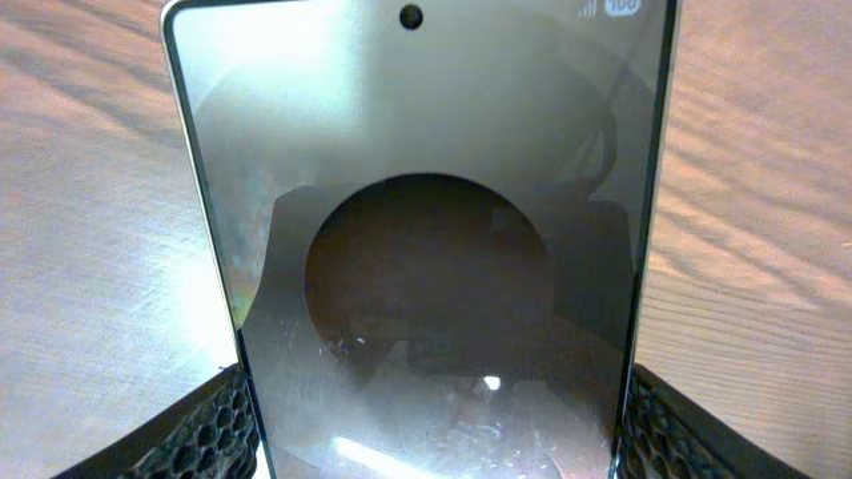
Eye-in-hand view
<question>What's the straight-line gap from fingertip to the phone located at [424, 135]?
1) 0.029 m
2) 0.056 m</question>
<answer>2</answer>
